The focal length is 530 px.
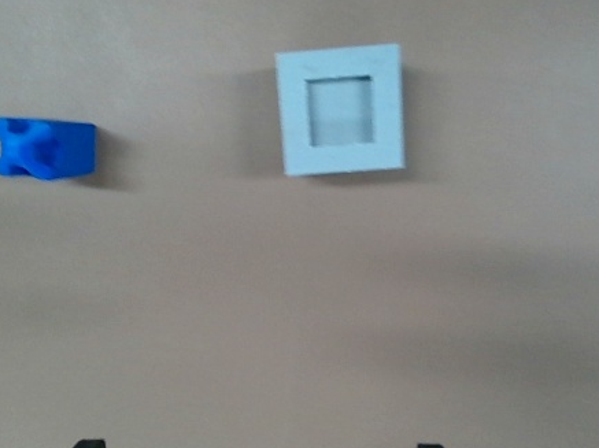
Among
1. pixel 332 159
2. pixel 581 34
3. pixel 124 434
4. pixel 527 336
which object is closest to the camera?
pixel 332 159

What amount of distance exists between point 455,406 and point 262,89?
0.360 meters

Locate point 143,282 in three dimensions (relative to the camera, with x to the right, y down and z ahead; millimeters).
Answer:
(-152, 58, 513)

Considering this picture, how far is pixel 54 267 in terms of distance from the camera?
51.5cm

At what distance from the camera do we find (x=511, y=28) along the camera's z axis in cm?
46.2

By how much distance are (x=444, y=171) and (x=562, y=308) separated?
0.177 metres

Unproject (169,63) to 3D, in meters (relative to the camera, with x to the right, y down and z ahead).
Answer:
(-0.115, -0.142, 0.480)

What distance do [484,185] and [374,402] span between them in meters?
0.237

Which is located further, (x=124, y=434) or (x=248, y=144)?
(x=124, y=434)

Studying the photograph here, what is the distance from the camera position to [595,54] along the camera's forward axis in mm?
462

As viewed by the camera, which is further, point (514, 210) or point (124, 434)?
point (124, 434)

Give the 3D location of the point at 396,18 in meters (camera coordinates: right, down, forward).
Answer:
(0.084, -0.176, 0.465)

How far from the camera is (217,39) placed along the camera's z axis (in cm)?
47.4

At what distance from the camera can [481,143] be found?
0.478 m

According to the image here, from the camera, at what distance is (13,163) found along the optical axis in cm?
41.3

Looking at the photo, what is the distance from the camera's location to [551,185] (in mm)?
481

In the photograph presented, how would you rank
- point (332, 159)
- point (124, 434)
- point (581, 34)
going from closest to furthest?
point (332, 159), point (581, 34), point (124, 434)

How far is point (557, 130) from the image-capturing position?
1.554 ft

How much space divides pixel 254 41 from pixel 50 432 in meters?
0.447

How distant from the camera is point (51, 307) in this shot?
20.52 inches

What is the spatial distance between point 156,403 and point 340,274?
9.16 inches

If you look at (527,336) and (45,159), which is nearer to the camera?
(45,159)

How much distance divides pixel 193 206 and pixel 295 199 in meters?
0.095
